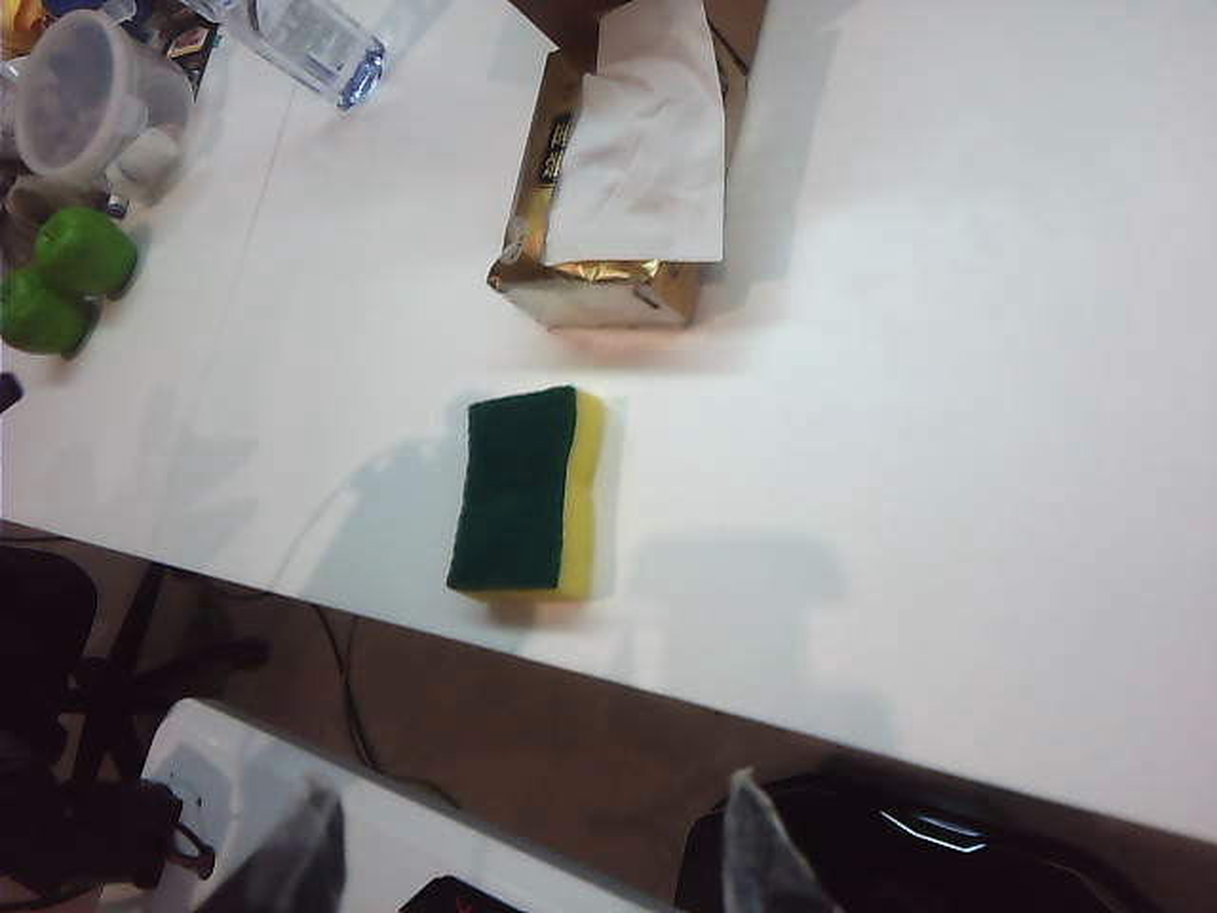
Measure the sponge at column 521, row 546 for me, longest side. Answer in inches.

4.1

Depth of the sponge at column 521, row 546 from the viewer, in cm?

41.6

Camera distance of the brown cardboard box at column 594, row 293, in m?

0.419

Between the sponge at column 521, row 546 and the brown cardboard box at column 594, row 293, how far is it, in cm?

12.7

